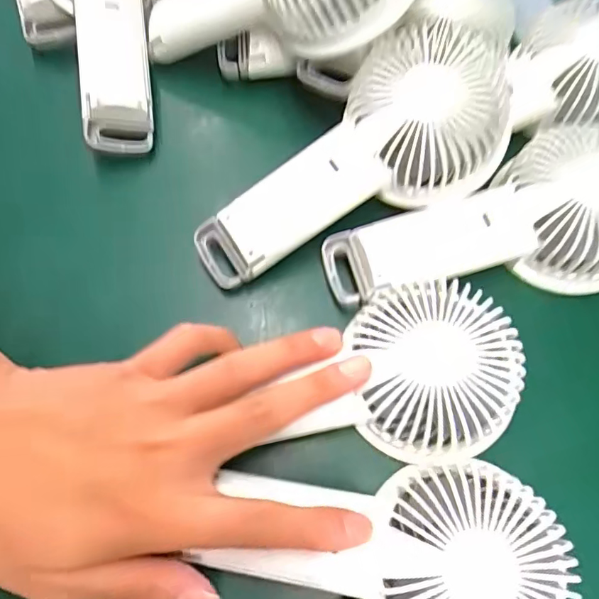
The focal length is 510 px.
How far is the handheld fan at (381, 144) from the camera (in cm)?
27.3
